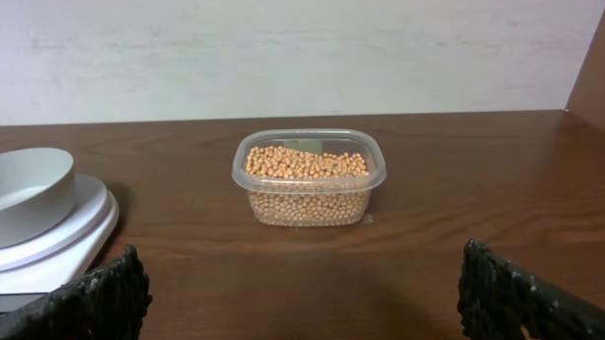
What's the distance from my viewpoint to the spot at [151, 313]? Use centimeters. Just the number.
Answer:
26.8
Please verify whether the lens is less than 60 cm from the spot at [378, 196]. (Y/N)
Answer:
Y
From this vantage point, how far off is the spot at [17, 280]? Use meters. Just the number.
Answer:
0.269
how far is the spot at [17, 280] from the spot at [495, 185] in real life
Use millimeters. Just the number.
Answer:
528
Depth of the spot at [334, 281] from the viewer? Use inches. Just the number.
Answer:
11.5
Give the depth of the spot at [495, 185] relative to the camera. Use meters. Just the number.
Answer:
0.420
